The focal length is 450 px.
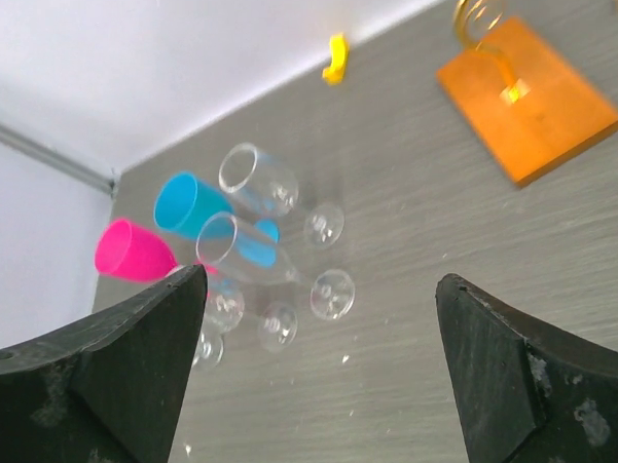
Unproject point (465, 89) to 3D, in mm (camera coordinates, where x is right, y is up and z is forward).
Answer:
(198, 179, 553)

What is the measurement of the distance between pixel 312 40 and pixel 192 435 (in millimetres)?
653

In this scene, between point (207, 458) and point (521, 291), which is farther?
point (207, 458)

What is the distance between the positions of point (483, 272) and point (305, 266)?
0.25 meters

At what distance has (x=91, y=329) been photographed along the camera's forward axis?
9.5 cm

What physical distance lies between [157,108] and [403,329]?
0.67m

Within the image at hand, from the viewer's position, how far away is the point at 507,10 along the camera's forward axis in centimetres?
58.8

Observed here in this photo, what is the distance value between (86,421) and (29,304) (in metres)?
0.97

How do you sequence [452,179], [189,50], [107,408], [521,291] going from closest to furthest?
[107,408], [521,291], [452,179], [189,50]

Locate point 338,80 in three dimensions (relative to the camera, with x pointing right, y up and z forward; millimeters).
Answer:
(50, 250, 733)

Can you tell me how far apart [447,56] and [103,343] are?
0.64 meters

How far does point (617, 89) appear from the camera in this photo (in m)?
0.46

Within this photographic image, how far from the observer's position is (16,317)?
34.39 inches

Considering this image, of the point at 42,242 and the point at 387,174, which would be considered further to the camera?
the point at 42,242

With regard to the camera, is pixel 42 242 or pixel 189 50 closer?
pixel 189 50

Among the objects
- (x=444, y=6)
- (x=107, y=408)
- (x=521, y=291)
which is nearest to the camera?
(x=107, y=408)

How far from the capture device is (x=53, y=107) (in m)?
0.89

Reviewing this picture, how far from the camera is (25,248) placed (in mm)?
921

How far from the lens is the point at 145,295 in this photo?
0.12 m

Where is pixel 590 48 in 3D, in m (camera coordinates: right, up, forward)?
(0.327, 0.212, 0.498)

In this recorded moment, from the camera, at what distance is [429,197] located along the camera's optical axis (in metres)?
0.55

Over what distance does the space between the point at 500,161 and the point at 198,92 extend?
0.59m

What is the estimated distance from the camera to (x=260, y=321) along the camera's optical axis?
63.8 cm
